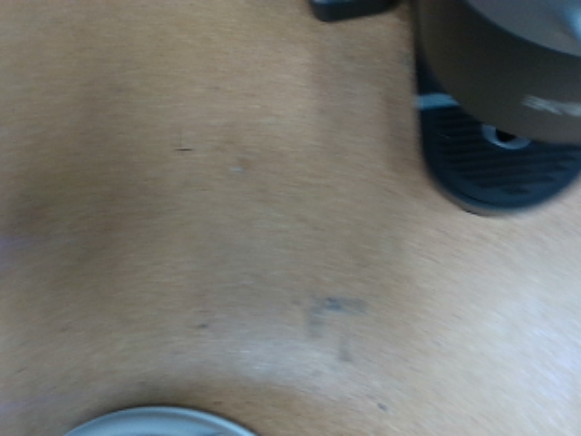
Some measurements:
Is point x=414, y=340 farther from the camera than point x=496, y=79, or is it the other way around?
point x=414, y=340
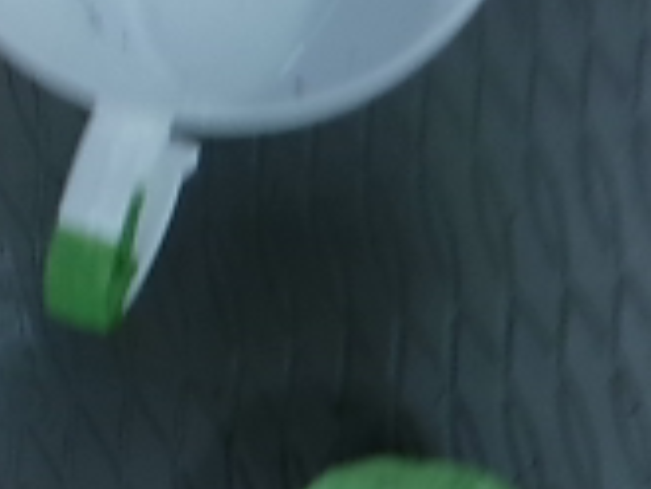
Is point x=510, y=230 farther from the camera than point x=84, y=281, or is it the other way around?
point x=510, y=230
